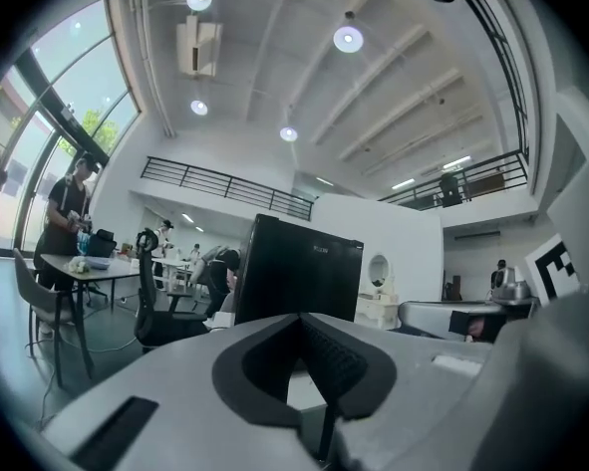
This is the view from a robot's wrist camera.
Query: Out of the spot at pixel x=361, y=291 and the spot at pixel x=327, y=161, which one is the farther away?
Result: The spot at pixel x=327, y=161 is further.
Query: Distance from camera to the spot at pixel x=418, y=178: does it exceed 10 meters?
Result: No.
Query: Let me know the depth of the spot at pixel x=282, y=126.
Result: About 4.76 meters from the camera.
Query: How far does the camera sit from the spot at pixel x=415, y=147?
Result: 4.06 meters.
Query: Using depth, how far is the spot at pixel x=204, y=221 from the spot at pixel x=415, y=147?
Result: Looks like 8.04 meters.
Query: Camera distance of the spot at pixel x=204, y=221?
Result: About 4.98 meters.
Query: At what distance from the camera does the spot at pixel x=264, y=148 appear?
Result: Estimated at 4.95 meters.
